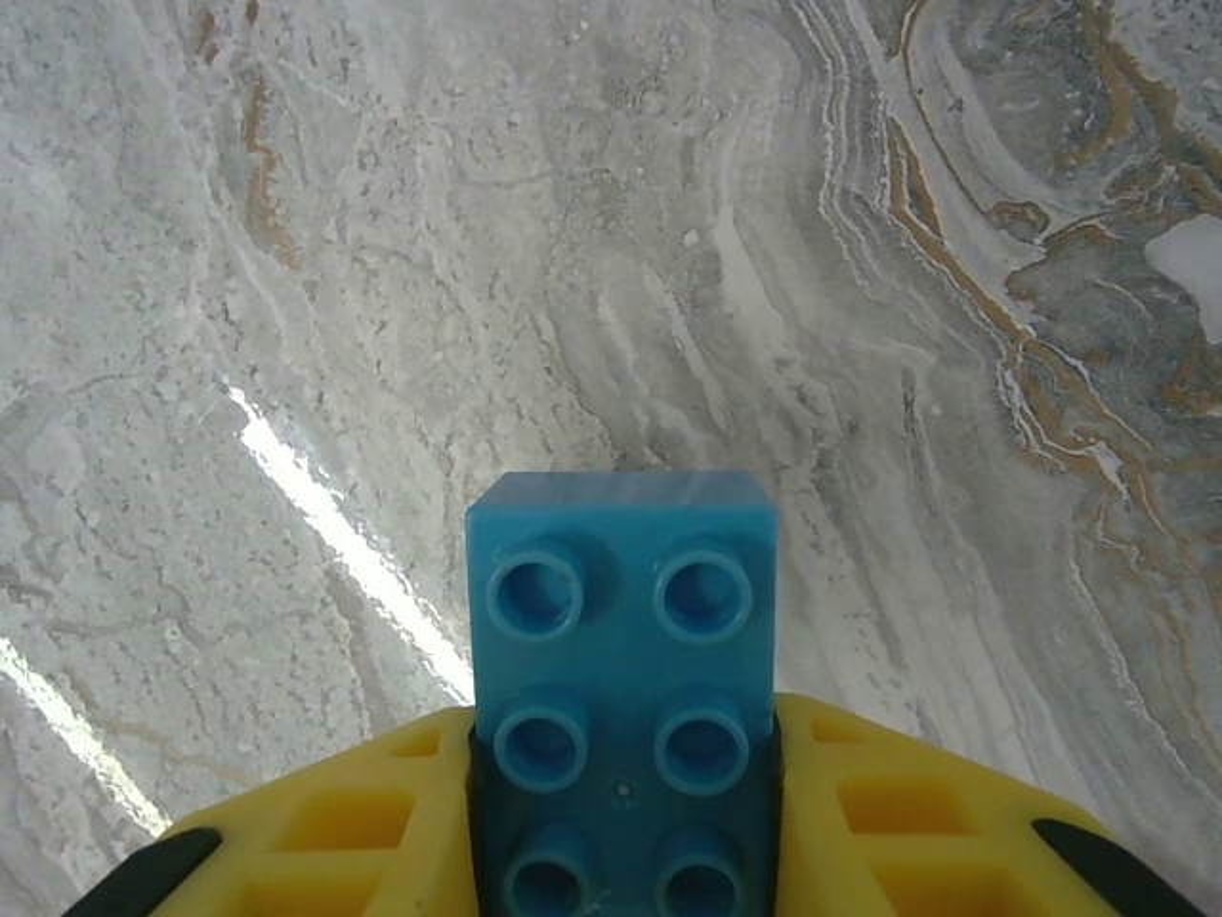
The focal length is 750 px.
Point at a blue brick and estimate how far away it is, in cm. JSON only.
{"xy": [625, 793], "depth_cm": 7.9}
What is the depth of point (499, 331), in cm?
13.7
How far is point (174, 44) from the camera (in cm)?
13.4
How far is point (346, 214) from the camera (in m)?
0.136
